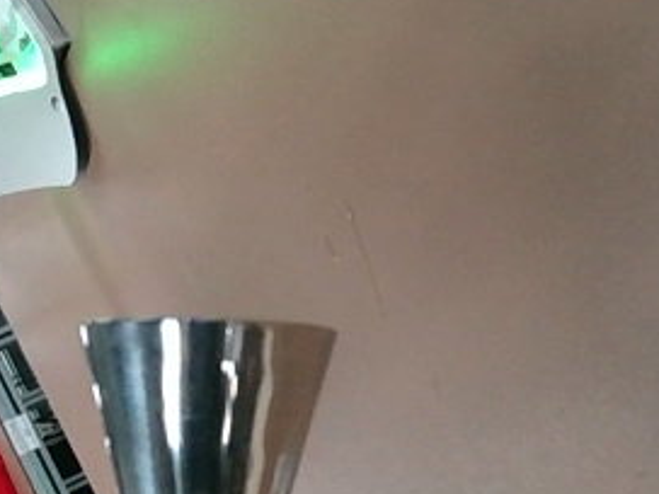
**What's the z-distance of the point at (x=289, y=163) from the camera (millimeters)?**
about 500 millimeters

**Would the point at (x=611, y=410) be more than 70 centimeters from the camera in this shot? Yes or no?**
no

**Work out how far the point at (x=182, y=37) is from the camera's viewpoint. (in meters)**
about 0.548 meters

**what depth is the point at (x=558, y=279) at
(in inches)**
about 14.3 inches

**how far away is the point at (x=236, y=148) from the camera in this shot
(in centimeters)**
about 54.6 centimeters

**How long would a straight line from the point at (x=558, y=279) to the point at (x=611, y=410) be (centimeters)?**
about 5.5 centimeters

